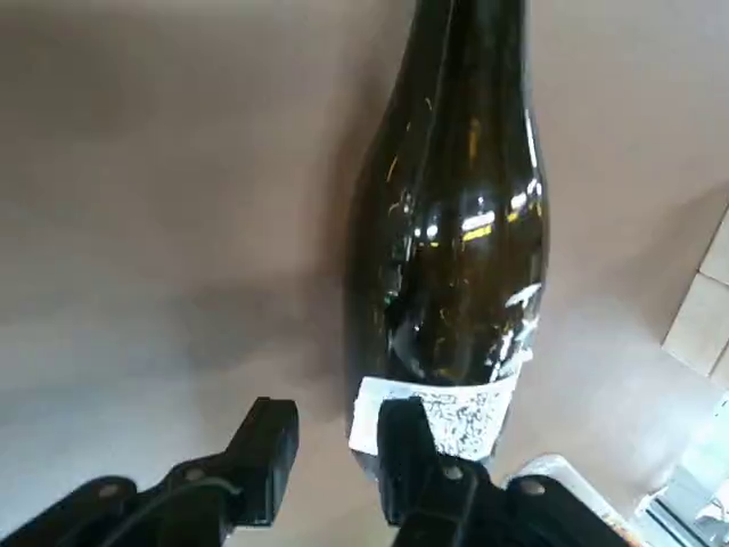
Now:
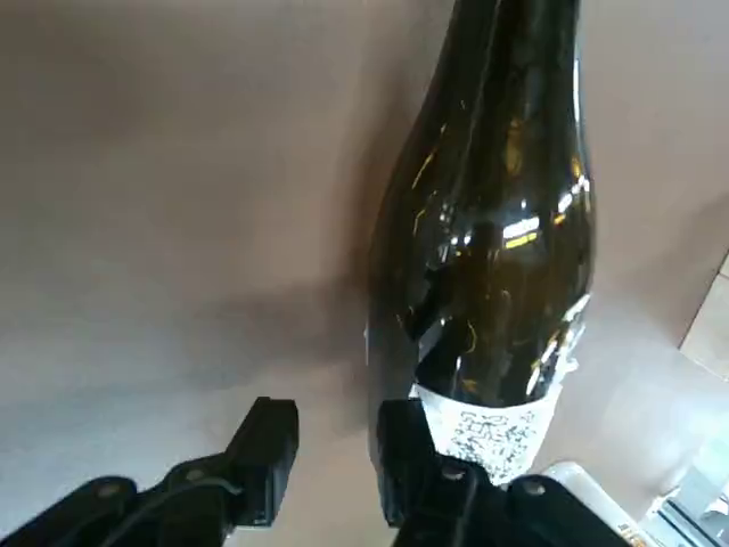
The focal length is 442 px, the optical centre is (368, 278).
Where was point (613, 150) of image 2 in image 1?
[585, 149]
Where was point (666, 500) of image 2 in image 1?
[655, 499]
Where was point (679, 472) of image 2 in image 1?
[666, 470]
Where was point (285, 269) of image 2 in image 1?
[261, 259]
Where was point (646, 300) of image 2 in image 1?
[625, 297]
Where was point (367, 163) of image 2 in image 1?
[339, 158]
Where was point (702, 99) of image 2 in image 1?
[672, 101]
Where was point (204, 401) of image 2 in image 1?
[184, 387]
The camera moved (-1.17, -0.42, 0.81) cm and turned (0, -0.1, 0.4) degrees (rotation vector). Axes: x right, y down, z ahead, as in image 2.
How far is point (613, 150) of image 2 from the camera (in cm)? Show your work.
Match in image 1: (585, 149)
Lens distortion: small
With the camera's turn undone = (585, 149) rotated by (0, 0.1, -0.4) degrees = (585, 147)
Disparity in x = 585 − 613 = -28 px
Pixels from centre = 585 − 368 = 217 px
Depth = (focal length × move right − pixels from centre × move ahead) ÷ disparity = (442 × (-1.17) − 217 × 0.81) ÷ (-28) = (-517.14 − 175.77) ÷ (-28) = -692.91 ÷ (-28) = 24.7 cm
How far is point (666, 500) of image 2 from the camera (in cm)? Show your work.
Match in image 1: (655, 499)
Lens distortion: small
With the camera's turn undone = (655, 499) rotated by (0, 0.1, -0.4) degrees = (658, 497)
Disparity in x = 658 − 666 = -8 px, too small to triangulate
Depth by eye ≈ 82.0 cm
